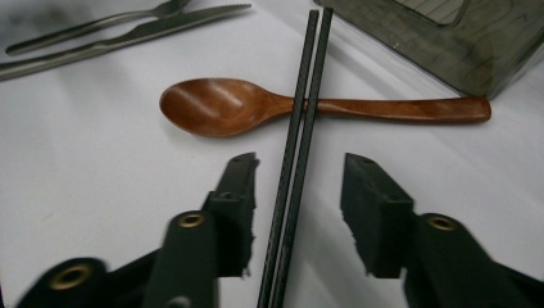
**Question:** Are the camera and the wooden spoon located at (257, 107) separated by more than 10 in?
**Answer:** no

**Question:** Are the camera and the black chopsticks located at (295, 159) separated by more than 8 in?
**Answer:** no

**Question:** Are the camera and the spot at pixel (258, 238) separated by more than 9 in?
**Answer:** no

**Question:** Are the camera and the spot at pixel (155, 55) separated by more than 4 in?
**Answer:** yes

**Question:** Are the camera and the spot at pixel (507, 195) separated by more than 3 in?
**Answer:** yes

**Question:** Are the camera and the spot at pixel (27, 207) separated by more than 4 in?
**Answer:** yes

